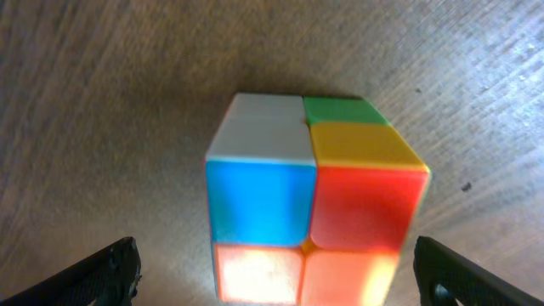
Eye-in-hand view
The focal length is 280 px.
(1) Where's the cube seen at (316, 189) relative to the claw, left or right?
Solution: I'd say right.
